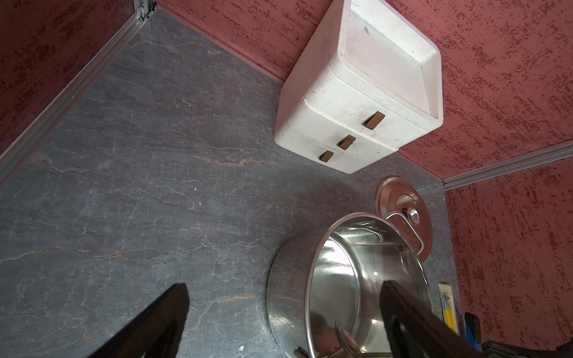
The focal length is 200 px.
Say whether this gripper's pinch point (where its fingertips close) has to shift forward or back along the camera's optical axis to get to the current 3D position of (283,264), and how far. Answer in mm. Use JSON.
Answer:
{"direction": "forward", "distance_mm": 278}

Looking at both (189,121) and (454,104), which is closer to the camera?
(189,121)

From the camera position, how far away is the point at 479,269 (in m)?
0.693

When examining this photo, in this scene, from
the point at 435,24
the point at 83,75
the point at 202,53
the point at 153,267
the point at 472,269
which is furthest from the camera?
the point at 472,269

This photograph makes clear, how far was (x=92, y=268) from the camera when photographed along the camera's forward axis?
0.299 m

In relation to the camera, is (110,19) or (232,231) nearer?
(232,231)

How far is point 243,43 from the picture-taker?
554 mm

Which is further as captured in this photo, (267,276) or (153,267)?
(267,276)

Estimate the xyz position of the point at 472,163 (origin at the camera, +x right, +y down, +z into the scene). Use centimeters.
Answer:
(70.4, -5.1, 75.2)

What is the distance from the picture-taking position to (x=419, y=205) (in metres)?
0.694

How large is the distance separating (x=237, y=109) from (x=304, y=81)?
0.181 m

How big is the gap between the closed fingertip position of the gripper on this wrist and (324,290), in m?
0.413

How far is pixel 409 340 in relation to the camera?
0.258 feet

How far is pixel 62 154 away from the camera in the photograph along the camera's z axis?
1.062 ft

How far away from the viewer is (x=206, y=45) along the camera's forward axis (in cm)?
51.7

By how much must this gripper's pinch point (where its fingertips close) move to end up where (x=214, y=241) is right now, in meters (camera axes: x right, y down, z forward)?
(-0.133, 0.064, 0.289)

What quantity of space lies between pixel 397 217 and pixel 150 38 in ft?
2.599

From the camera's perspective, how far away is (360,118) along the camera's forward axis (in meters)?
0.401

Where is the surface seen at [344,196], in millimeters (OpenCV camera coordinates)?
(171, 50, 570)

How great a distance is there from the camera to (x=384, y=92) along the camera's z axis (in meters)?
0.343

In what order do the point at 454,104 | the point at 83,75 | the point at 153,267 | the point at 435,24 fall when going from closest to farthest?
the point at 153,267 < the point at 83,75 < the point at 435,24 < the point at 454,104

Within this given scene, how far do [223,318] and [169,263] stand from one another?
13.1 centimetres

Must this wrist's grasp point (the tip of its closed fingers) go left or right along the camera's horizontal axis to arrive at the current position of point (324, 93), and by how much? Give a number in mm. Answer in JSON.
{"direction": "right", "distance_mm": 72}

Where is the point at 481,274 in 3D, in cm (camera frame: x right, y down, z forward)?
(67.0, 30.8, 68.1)

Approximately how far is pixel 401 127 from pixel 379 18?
211mm

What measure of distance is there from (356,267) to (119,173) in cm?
53.3

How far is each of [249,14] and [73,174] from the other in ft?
1.567
